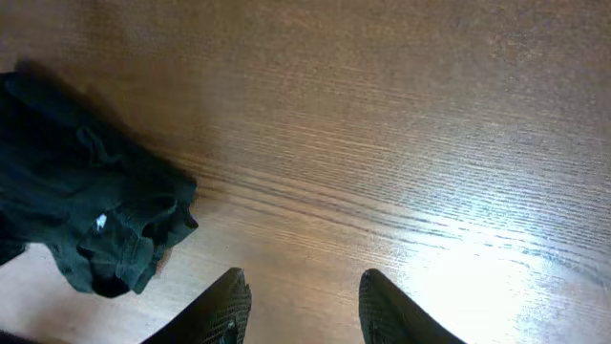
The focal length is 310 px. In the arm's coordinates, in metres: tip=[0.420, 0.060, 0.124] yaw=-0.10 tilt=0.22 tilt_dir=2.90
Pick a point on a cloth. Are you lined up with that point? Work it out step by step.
Cloth: pixel (96, 199)
Spot straight below the gripper: (345, 149)
Gap right in the picture ~ -0.174 m
Gap up in the picture ~ -0.038 m
Picture right, in the arm's axes = (cos(yaw), sin(yaw)) = (cos(-0.10), sin(-0.10)) = (0.995, -0.100)
Picture up, in the arm's axes = (-sin(yaw), cos(yaw)) = (0.100, 0.995)
Move = gap right * picture right + gap up * picture up = -0.174 * (0.995, -0.100) + (-0.038) * (0.100, 0.995) = (-0.177, -0.020) m
New position = tip + move = (0.420, 0.060) + (-0.177, -0.020) = (0.243, 0.040) m
Length of the move = sqrt((-0.177)**2 + (-0.020)**2) = 0.178 m
Lined up (within 0.02 m)? 0.178 >= 0.02, so no
